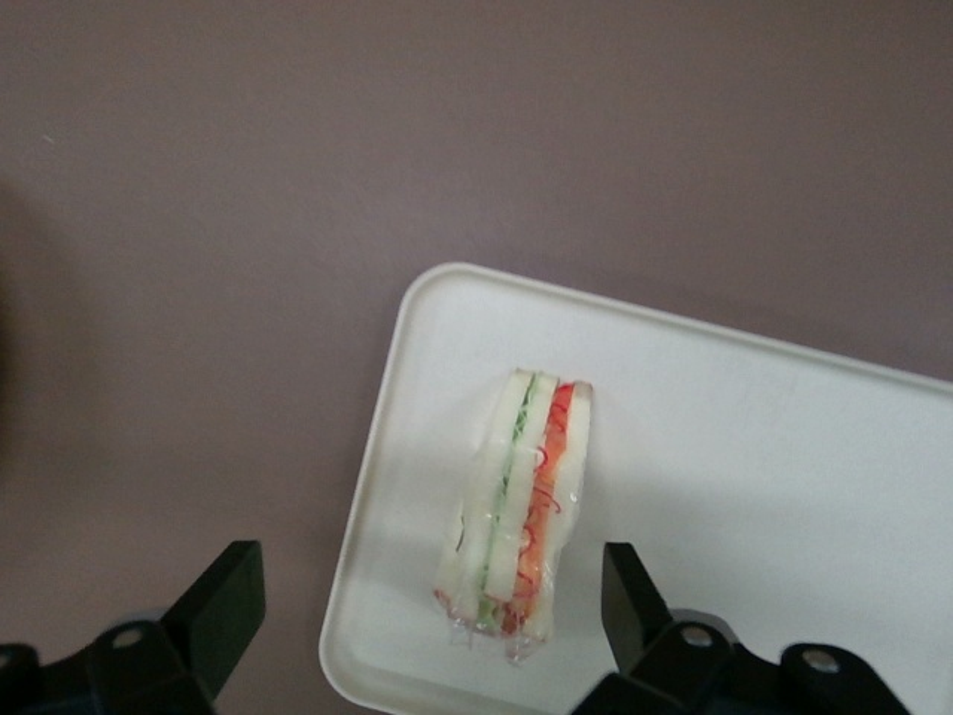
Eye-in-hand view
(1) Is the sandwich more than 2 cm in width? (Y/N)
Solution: Y
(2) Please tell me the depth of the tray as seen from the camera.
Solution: 33.4 cm
